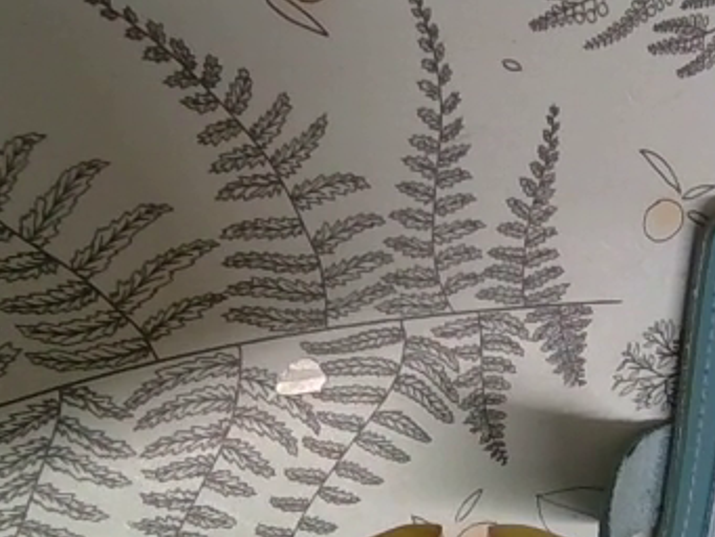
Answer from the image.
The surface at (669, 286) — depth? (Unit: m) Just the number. 0.143
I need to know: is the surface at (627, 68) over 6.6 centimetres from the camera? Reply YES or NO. YES
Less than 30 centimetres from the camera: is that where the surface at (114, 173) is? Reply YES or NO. YES
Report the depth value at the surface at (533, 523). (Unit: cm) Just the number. 14.8
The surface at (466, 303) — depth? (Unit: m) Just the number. 0.131
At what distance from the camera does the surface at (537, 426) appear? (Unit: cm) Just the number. 14.2
